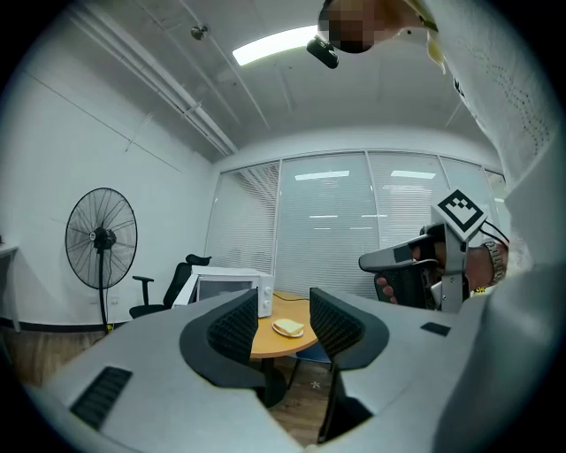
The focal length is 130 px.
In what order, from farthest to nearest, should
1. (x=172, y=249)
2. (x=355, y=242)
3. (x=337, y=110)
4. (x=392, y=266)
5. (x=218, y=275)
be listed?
(x=337, y=110) > (x=172, y=249) > (x=355, y=242) > (x=218, y=275) > (x=392, y=266)

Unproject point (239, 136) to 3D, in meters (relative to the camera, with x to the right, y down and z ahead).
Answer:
(-0.922, -1.831, 2.441)

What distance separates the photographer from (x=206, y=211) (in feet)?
6.962

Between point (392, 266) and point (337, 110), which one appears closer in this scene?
point (392, 266)

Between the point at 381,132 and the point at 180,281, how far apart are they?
353.1 cm

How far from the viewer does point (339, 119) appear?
5.895 ft

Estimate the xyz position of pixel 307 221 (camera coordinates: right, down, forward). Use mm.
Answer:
(285, -24, 1554)

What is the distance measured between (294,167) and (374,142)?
1237 millimetres

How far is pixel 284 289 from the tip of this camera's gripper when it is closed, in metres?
1.493

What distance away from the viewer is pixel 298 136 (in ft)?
6.357

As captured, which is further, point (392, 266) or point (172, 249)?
point (172, 249)

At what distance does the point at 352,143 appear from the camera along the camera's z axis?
1604 millimetres

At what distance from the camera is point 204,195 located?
2238 millimetres

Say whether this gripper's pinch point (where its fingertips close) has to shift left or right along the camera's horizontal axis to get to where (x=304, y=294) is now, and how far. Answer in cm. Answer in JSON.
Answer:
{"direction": "right", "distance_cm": 22.7}

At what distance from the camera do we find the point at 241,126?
238.0 cm

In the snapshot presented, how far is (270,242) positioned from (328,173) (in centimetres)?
115.9

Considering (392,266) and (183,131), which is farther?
(183,131)

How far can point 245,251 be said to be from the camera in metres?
1.712

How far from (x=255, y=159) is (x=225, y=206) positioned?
0.919m

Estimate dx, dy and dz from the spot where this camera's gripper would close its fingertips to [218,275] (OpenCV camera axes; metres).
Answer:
(-0.350, 0.224, 0.535)

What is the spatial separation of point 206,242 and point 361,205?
7.490 feet

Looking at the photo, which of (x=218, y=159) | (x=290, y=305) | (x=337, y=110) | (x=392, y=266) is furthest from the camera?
(x=218, y=159)

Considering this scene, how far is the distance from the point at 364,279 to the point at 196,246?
7.925 ft

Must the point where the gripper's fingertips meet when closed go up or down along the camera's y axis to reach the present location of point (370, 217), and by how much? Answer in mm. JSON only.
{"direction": "up", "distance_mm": 125}

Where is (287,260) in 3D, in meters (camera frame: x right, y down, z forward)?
(0.055, 0.427, 1.508)

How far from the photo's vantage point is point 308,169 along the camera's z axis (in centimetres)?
173.5

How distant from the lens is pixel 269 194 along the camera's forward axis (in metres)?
1.826
